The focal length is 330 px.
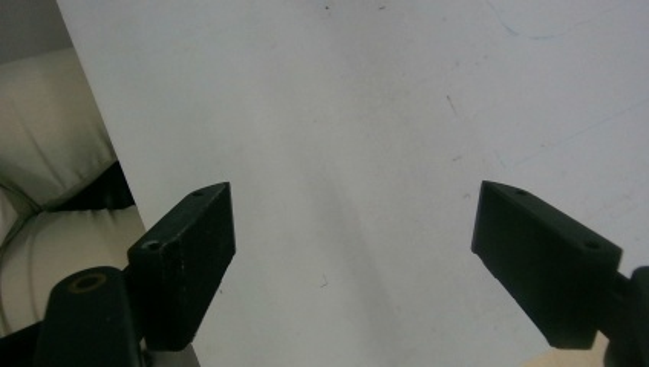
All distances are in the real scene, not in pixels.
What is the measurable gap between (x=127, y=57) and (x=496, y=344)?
33.4cm

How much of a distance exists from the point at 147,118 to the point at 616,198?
33.8cm

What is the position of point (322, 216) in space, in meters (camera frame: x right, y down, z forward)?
(-0.001, 0.023, 0.232)

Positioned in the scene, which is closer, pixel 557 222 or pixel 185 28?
pixel 557 222

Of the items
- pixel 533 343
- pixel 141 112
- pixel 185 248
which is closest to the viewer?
pixel 185 248

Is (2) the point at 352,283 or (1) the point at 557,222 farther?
(2) the point at 352,283

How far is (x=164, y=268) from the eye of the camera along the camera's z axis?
0.066 meters

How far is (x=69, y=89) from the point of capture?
0.393 m

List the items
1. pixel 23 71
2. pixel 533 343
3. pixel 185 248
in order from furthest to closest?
1. pixel 23 71
2. pixel 533 343
3. pixel 185 248

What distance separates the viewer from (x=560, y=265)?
2.74 inches

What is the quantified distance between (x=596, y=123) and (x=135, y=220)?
1.470 ft

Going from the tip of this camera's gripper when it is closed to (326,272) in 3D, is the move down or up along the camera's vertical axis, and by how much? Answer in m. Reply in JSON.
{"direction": "down", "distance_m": 0.055}

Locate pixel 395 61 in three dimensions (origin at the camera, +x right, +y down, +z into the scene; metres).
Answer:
(0.053, -0.089, 0.243)

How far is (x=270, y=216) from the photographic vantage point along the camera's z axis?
233mm

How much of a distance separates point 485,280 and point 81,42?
343mm

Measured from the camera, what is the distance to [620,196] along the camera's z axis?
0.754 feet

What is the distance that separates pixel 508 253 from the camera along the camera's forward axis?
0.284ft

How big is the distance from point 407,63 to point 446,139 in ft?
0.206

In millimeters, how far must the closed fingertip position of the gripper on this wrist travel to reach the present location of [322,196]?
122

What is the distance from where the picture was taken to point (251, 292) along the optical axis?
22.8 centimetres

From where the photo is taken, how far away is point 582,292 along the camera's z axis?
0.217 ft

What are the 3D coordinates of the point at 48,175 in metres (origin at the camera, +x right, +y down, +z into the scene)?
(-0.340, -0.010, 0.406)

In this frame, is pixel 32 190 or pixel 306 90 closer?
pixel 306 90

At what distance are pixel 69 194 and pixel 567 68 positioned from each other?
0.569m

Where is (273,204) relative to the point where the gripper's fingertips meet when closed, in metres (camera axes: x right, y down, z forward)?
(-0.044, 0.008, 0.122)

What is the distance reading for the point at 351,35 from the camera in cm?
24.6

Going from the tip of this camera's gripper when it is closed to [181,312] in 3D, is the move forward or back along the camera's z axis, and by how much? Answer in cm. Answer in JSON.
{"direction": "back", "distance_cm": 4.2}
